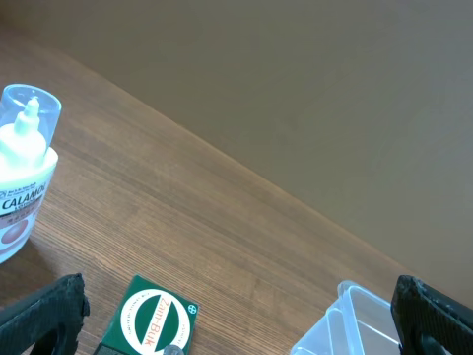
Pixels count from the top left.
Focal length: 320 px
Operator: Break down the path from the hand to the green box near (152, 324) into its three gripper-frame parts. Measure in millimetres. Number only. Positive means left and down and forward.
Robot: [65, 128, 92]
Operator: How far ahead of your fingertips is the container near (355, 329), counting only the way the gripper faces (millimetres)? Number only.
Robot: 96
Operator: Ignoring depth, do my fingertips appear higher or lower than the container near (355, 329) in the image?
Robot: higher
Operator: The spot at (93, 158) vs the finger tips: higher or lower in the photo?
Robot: higher
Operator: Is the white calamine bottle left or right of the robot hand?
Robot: left
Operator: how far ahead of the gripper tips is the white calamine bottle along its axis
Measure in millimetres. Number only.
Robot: 97
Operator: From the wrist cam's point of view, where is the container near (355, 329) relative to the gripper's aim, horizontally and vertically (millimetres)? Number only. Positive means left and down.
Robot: [-87, 138]
